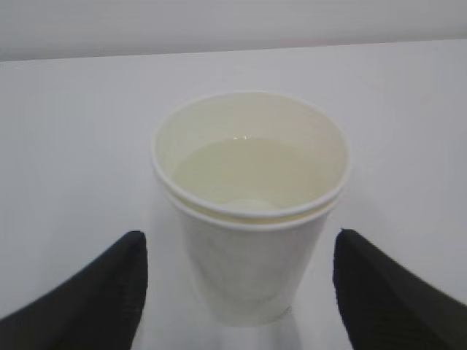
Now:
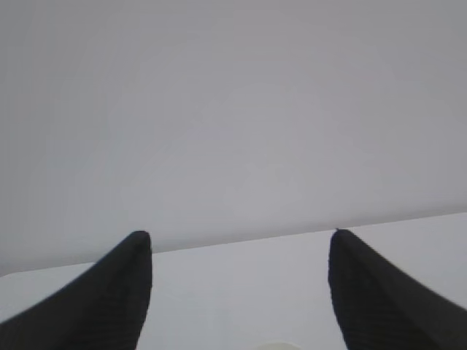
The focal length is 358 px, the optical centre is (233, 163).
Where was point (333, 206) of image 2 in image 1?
[334, 14]
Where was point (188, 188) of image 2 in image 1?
out of view
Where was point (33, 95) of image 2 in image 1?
out of view
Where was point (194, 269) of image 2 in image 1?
[142, 79]
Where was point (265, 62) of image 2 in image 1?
out of view
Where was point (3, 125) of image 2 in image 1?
out of view
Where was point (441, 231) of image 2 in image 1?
[465, 54]
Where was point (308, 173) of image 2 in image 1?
out of view
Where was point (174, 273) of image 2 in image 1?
[114, 82]
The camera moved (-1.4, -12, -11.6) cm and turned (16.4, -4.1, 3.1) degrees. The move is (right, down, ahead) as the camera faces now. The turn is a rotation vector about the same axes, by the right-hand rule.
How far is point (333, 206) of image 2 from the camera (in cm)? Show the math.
Same point in image 1: (334, 14)
Lens distortion: small
Corrected for the turn = (334, 14) rotated by (-16.4, 4.1, -3.1) degrees = (349, 117)
Shift in y = 117 - 206 = -89 px
Pixels from centre = 117 - 163 = -46 px
Depth = (focal length * move down - pixels from centre * move ahead) / shift = (358 * (-12) - (-46) * (-11.6)) / (-89) = (-4296 - 533.6) / (-89) = -4829.6 / (-89) = 54.3 cm
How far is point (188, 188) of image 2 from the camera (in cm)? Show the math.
Same point in image 1: out of view, so can't triangulate
Estimated depth: about 50.8 cm
